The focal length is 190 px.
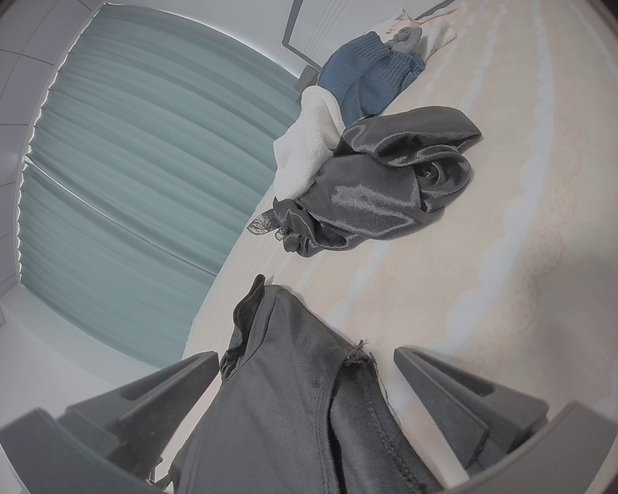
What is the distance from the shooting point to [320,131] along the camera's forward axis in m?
0.214

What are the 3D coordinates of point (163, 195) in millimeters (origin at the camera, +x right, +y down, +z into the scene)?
(-1110, -414, 1240)

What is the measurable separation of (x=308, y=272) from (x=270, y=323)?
0.249 feet

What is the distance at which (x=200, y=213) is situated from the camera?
54.47 inches

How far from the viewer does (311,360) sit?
0.393 ft

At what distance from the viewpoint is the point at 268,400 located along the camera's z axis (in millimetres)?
146

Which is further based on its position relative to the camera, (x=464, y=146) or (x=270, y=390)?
(x=270, y=390)

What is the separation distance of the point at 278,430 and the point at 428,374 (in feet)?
0.442

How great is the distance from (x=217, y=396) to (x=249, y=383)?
12.2 centimetres

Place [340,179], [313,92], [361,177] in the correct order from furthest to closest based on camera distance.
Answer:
[313,92] → [340,179] → [361,177]

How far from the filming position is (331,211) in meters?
0.170

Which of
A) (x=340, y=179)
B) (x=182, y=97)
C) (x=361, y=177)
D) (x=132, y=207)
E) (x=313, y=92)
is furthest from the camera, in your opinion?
(x=132, y=207)

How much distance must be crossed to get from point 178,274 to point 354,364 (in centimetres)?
183.8

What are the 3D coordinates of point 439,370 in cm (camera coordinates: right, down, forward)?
(5.5, 5.0, 6.2)

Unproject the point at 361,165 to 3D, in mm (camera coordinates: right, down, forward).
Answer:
(40, -62, 139)

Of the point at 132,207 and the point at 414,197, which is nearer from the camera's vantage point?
the point at 414,197

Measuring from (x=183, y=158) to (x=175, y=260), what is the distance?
33.07 inches

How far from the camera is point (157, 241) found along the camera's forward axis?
1.339 meters

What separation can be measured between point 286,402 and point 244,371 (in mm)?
108

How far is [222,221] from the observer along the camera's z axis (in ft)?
4.784

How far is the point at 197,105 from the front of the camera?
109.4 cm

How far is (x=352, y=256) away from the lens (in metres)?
0.167

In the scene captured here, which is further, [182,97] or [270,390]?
[182,97]
